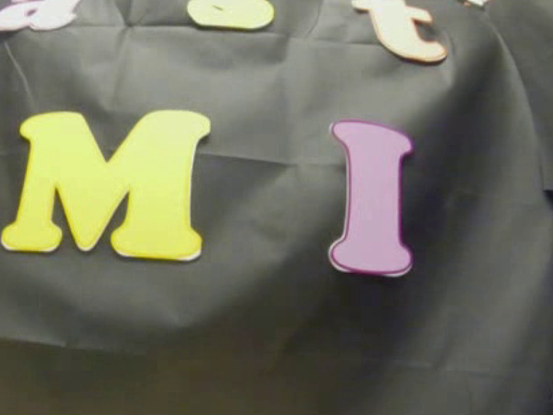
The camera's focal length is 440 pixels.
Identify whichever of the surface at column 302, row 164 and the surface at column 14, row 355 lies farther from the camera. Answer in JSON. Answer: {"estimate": "surface at column 302, row 164"}
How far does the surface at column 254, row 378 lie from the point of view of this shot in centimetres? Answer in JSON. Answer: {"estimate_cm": 64.8}
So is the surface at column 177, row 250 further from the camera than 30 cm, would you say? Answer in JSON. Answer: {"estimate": true}
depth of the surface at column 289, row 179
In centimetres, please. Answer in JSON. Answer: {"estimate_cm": 75.5}
